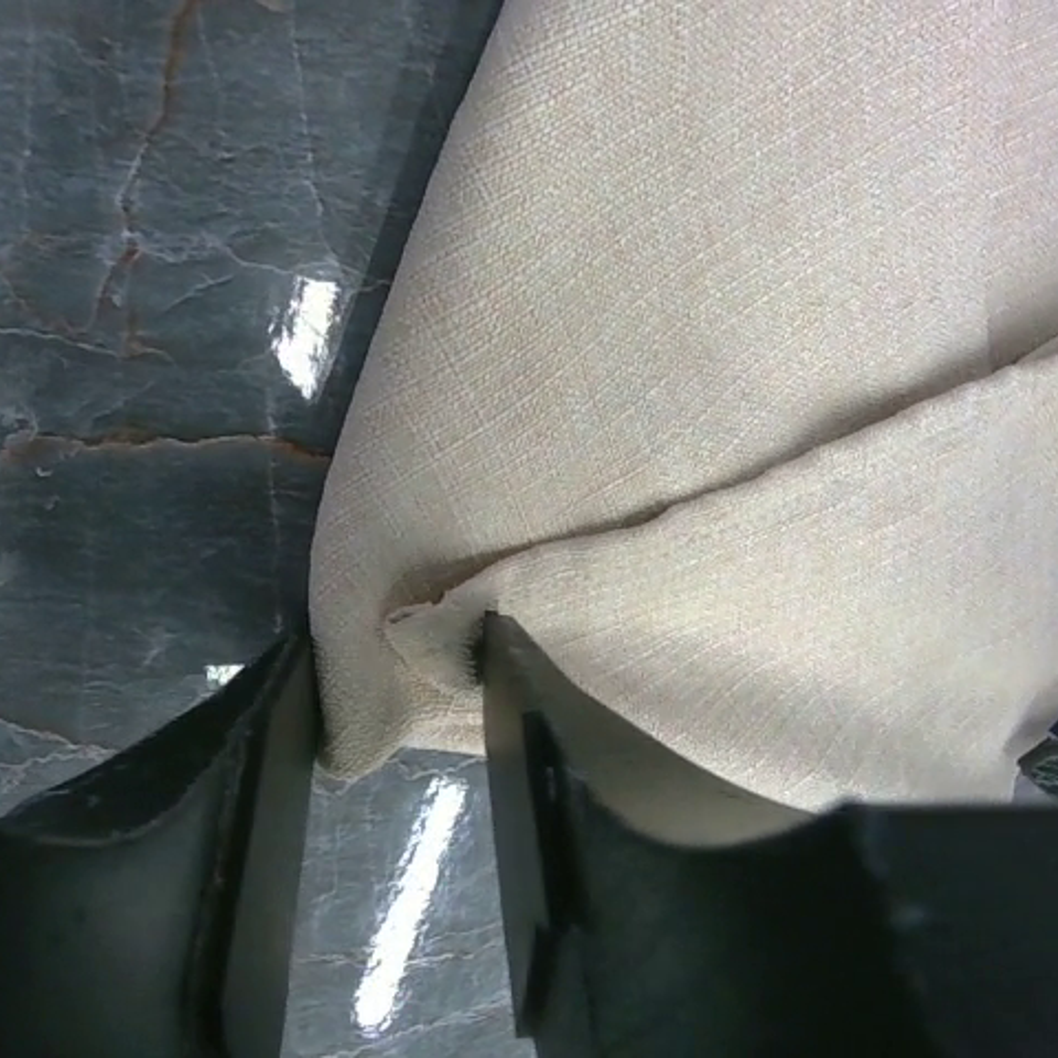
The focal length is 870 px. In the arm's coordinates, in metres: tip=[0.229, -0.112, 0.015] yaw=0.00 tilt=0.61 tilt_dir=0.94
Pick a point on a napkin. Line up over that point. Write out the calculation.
Napkin: at (748, 331)
Spot straight below the gripper: (397, 640)
Error right in the image ≈ 0.068 m
Error up in the image ≈ 0.048 m
Image right, in the arm's axes = (cos(yaw), sin(yaw)) = (cos(0.00), sin(0.00)) = (1.000, 0.000)
Image up, in the arm's axes = (-sin(yaw), cos(yaw)) = (0.000, 1.000)
Move = error right · image right + error up · image up = 0.068 · (1.000, 0.000) + 0.048 · (0.000, 1.000) = (0.068, 0.048) m
New position = tip + move = (0.229, -0.112) + (0.068, 0.048) = (0.297, -0.064) m
Length of the move = √(0.068² + 0.048²) = 0.083 m
Lined up to begin with (within 0.02 m)? 0.083 ≥ 0.02, so no
